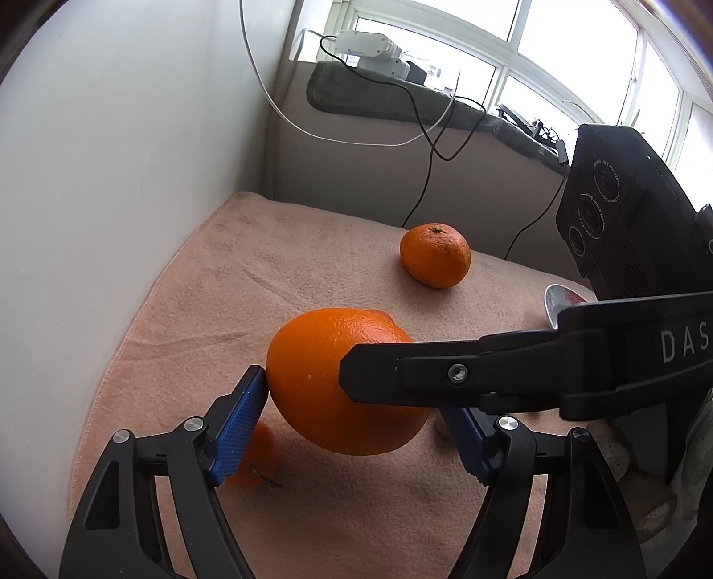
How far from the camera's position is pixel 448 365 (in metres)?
0.063

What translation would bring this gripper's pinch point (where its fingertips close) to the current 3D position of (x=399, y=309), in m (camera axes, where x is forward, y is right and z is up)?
(0.107, 0.042, 0.024)

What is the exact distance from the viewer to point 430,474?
0.449ft

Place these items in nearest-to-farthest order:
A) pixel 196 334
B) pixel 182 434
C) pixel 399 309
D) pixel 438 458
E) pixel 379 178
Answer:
pixel 182 434 < pixel 438 458 < pixel 196 334 < pixel 399 309 < pixel 379 178

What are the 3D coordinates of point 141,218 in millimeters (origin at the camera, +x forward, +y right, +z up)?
(140, -142, 52)

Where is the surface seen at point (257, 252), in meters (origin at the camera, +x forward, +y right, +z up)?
(0.244, -0.088, 0.041)

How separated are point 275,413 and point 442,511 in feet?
0.389

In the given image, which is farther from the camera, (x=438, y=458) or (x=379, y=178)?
(x=379, y=178)

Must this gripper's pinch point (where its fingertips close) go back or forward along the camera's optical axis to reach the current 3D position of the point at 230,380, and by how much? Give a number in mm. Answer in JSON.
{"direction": "forward", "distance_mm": 24}

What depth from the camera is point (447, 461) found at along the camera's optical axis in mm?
145

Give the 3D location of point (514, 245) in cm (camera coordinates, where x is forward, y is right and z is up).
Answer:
(49.8, 34.5, 10.8)

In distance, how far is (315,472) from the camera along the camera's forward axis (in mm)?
127

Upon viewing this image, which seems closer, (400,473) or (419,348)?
(419,348)

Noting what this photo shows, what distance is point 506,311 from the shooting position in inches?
10.85

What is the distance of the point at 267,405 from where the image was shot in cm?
15.1

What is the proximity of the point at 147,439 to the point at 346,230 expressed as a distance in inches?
11.11

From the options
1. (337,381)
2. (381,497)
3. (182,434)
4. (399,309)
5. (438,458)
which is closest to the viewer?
(182,434)

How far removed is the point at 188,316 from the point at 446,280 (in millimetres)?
226

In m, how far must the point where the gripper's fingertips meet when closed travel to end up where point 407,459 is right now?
0.074

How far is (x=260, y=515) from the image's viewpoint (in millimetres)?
101

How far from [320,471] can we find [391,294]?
0.544ft

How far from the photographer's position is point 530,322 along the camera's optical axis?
272mm

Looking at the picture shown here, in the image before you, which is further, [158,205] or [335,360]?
[158,205]

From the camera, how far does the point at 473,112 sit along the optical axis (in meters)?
0.343

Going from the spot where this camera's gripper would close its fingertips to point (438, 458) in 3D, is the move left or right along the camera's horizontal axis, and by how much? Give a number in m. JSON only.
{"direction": "right", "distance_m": 0.056}

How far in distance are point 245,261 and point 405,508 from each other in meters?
0.228

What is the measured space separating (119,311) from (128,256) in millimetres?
36
